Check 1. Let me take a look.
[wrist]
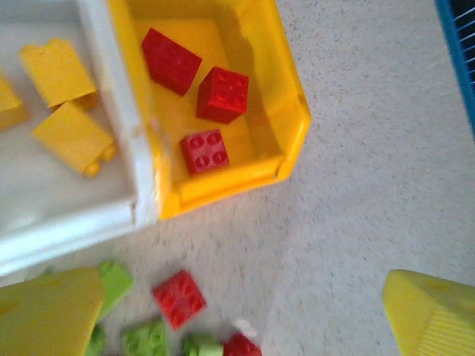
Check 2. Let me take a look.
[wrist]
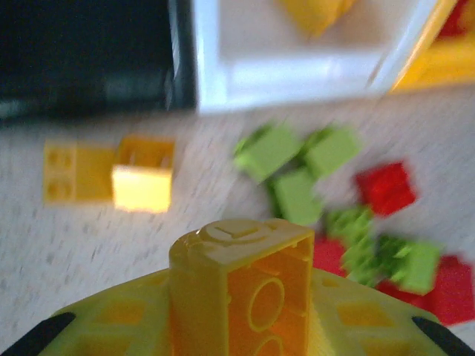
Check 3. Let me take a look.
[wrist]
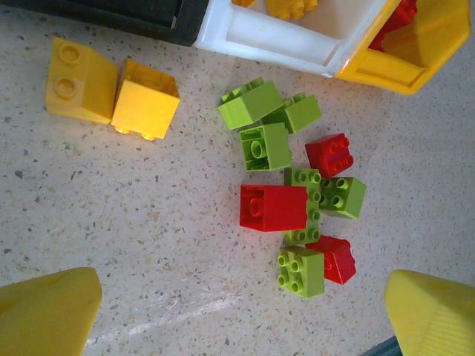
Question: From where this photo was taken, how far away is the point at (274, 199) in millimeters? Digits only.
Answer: 199

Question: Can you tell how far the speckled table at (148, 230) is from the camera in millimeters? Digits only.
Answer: 185

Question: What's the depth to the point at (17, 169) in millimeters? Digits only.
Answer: 151

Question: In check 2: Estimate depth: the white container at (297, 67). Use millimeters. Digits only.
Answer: 157

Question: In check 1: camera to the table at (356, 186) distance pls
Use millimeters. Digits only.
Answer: 334

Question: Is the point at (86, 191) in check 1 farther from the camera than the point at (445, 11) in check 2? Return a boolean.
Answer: true

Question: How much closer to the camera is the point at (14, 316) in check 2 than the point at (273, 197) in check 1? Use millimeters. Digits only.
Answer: 117

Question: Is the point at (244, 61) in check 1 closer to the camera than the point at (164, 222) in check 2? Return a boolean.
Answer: false

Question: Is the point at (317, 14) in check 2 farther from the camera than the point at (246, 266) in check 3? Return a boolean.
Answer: false

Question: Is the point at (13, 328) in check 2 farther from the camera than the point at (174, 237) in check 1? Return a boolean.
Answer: false

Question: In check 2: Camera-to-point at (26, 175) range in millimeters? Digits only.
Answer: 169

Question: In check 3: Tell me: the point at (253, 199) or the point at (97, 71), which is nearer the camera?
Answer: point at (97, 71)

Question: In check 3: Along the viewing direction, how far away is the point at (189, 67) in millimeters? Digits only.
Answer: 201

